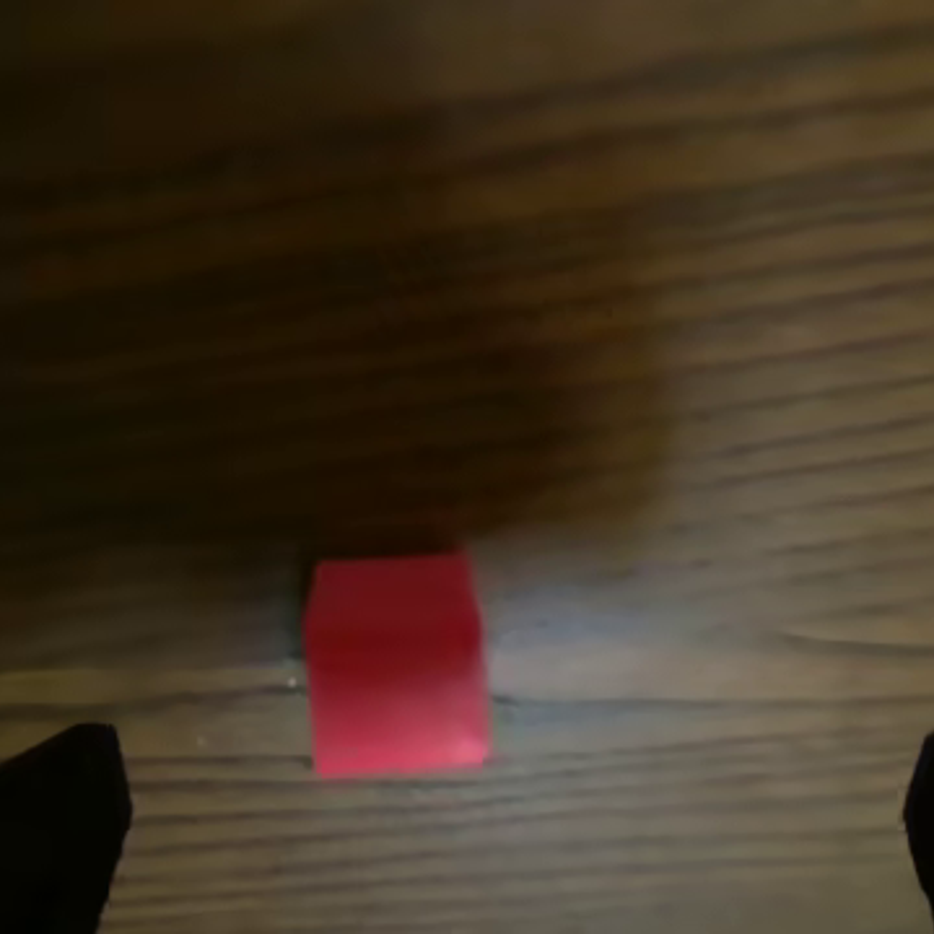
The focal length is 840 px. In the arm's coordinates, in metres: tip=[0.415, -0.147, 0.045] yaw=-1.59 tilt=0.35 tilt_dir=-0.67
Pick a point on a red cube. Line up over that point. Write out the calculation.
Red cube: at (398, 665)
Spot straight below the gripper: (479, 680)
Offset right in the image ≈ -0.012 m
Offset up in the image ≈ 0.003 m
Image right, in the arm's axes = (cos(yaw), sin(yaw)) = (cos(-1.59), sin(-1.59)) = (-0.019, -1.000)
Image up, in the arm's axes = (-sin(yaw), cos(yaw)) = (1.000, -0.019)
Move = offset right * image right + offset up * image up = -0.012 * (-0.019, -1.000) + 0.003 * (1.000, -0.019) = (0.003, 0.012) m
Goal = tip + move = (0.415, -0.147) + (0.003, 0.012) = (0.418, -0.135) m
Distance to move = sqrt(0.003^2 + 0.012^2) = 0.012 m
Already lined up (within 0.02 m)? 0.012 < 0.02, so yes
